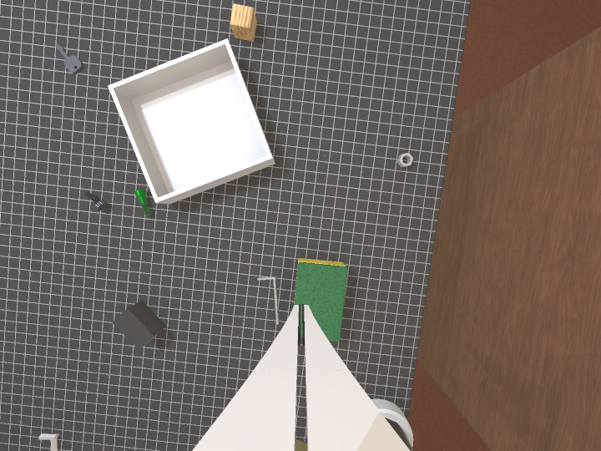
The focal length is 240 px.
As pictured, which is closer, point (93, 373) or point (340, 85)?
point (340, 85)

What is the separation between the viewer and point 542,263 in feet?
1.539

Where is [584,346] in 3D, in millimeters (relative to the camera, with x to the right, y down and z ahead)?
(458, 195, 387)

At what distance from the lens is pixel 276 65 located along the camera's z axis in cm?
31.4

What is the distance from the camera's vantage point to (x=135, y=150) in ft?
0.942

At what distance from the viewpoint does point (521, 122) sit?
55.4 cm

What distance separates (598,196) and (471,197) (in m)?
0.297

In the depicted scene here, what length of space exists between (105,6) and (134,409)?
0.544m

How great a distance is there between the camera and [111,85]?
28.3 cm

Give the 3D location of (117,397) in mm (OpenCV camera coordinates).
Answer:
(-258, 243, 338)

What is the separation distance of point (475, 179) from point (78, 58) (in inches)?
34.26

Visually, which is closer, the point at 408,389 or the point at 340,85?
the point at 340,85

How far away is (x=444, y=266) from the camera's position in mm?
772

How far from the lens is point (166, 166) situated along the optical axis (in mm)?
318

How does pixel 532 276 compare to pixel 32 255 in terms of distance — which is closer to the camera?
pixel 32 255

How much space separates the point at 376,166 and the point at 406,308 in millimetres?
199

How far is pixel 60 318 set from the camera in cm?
33.2
